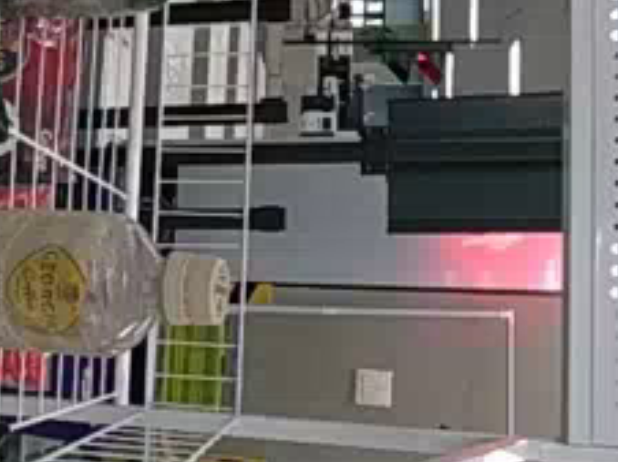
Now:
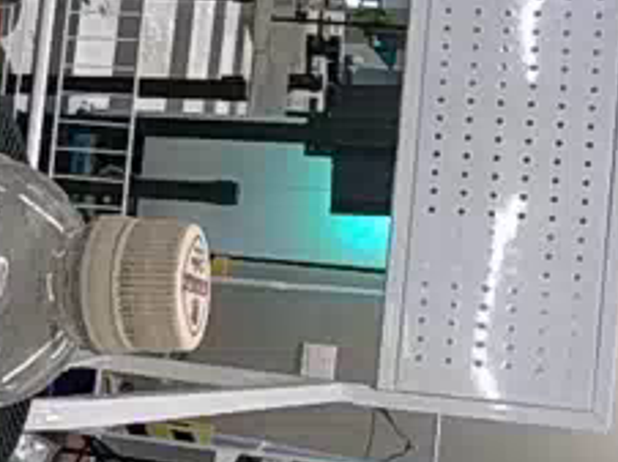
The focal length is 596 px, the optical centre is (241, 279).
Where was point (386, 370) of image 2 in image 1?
[579, 421]
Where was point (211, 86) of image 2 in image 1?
[250, 109]
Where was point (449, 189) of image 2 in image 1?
out of view
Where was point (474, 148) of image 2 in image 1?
out of view
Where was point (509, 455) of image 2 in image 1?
out of view
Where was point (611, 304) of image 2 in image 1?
out of view
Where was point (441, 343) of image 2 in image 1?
out of view
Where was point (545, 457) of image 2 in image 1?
out of view
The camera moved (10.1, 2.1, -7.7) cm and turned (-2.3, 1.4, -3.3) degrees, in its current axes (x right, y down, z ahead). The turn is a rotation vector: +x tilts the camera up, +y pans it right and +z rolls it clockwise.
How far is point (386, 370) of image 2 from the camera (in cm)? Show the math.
In image 1: (579, 421)
Lens distortion: small
Without the rotation = (579, 421) rotated by (2.3, -1.4, 3.3) degrees = (549, 413)
Shift in x = 549 − 386 = 163 px
Pixels from centre = 549 − 241 = 308 px
Depth = (focal length × move right − pixels from centre × move ahead) / shift = (596 × 10.1 − 308 × (-7.7)) / 163 = (6019.6 − (-2371.6)) / 163 = 8391.2 / 163 = 51.5 cm
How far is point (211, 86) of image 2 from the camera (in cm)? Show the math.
In image 1: (250, 109)
Lens distortion: small
Without the rotation = (250, 109) rotated by (2.3, -1.4, 3.3) degrees = (246, 83)
Shift in x = 246 − 211 = 35 px
Pixels from centre = 246 − 241 = 5 px
Depth = (focal length × move right − pixels from centre × move ahead) / shift = (596 × 10.1 − 5 × (-7.7)) / 35 = (6019.6 − (-38.5)) / 35 = 6058.1 / 35 = 173.1 cm
